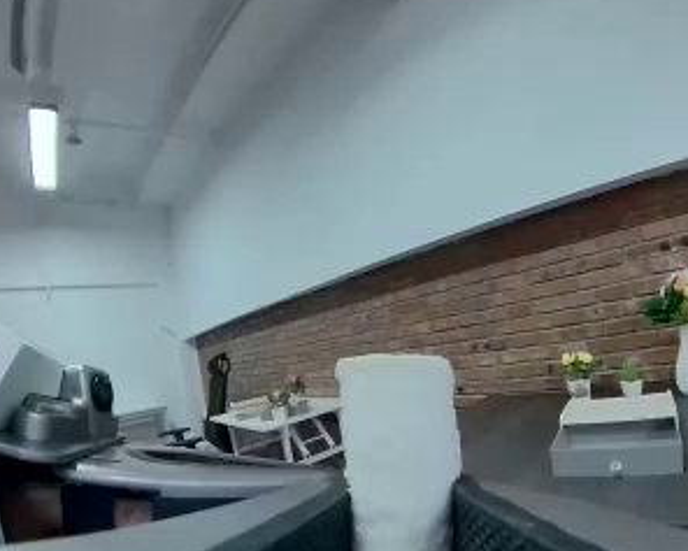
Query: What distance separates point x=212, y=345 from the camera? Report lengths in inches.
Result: Around 134.1 in
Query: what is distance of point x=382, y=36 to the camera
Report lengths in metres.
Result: Around 1.586 m
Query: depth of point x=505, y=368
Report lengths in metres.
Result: Around 1.221 m
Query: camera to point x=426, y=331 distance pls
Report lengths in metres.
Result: Around 1.509 m
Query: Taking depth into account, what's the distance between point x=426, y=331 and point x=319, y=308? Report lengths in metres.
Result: Around 0.781 m
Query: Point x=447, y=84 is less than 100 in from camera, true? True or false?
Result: True
